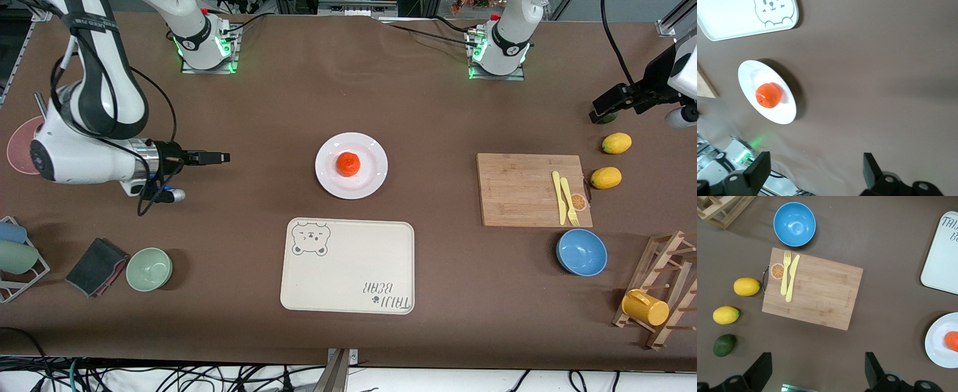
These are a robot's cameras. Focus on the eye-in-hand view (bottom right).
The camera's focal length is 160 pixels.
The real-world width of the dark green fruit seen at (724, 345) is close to 0.065 m.
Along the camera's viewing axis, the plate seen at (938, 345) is 0.614 m out.
